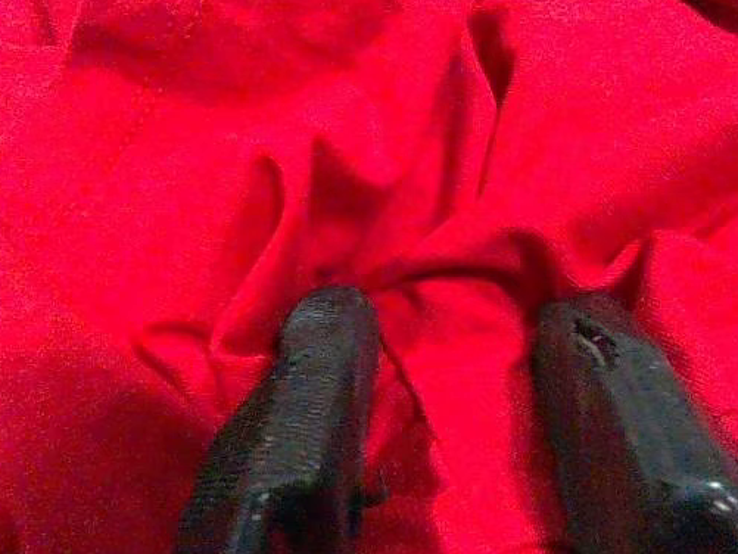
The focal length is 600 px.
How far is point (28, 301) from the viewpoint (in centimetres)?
8.2

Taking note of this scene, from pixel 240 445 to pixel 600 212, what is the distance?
2.44 inches

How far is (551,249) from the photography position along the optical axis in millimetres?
90

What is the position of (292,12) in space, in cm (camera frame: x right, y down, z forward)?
(-1.3, -4.3, 9.9)

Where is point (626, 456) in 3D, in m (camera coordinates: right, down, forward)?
(0.027, 0.019, 0.061)

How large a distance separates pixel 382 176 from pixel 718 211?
0.055 m

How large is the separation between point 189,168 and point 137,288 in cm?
2.1

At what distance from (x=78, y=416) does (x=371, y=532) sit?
0.131 feet

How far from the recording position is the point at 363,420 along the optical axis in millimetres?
80

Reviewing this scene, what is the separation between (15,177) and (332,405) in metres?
0.064

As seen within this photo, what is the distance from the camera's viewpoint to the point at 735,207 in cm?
9.4

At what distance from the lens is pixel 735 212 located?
0.094m

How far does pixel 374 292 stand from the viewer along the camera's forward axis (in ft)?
0.333

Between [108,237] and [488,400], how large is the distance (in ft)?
0.204

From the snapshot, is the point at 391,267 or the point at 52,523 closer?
the point at 52,523

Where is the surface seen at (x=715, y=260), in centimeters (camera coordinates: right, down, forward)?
(5.4, -0.3, 9.1)

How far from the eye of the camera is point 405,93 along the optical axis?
10.0 cm

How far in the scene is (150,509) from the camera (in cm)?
7.4

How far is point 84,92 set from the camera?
0.328 ft

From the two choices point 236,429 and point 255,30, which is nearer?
point 236,429

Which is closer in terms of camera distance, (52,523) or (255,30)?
(52,523)
